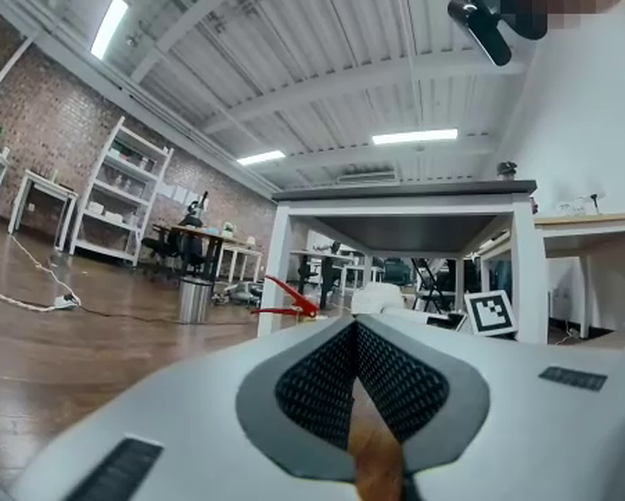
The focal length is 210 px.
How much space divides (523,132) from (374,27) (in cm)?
234.7

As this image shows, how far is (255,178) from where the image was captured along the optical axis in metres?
5.15

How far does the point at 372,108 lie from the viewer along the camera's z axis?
2.62 metres

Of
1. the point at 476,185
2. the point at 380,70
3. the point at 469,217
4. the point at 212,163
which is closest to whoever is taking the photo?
the point at 476,185

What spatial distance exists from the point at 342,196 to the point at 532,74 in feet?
8.81

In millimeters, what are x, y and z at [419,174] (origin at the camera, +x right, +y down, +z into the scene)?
(2484, -1754, 4251)

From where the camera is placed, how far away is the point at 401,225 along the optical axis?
2.645ft

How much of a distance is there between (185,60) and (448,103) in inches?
154.92

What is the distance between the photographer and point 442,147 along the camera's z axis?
9.420 ft

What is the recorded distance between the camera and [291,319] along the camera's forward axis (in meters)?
2.15

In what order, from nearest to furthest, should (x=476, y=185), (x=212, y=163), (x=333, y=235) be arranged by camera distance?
1. (x=476, y=185)
2. (x=333, y=235)
3. (x=212, y=163)

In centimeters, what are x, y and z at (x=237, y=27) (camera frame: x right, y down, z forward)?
(-103.9, -247.4, 159.2)

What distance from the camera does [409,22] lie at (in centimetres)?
118.5

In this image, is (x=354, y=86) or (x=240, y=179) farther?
(x=240, y=179)

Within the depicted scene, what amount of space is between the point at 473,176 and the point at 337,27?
4.35 metres

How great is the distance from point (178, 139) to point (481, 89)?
5.17 meters

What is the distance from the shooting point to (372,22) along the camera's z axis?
1.31m

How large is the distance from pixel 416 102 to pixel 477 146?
1.66 m

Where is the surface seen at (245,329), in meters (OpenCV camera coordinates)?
(-0.499, 0.591, 1.576)

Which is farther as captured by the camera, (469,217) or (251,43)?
(251,43)

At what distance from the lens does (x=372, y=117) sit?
279.7 centimetres

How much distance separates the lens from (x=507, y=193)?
361 mm

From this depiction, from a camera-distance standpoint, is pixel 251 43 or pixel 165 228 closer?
pixel 251 43
